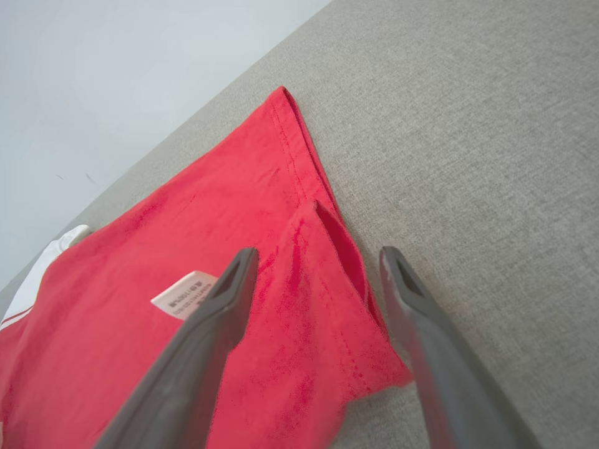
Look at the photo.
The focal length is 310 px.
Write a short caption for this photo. A gripper reaches for a red cloth lying on a grayish surface.
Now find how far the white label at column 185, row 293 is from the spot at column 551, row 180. approximately 154 millimetres
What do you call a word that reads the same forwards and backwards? a palindrome
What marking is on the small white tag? dark printed text
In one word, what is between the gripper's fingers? cloth
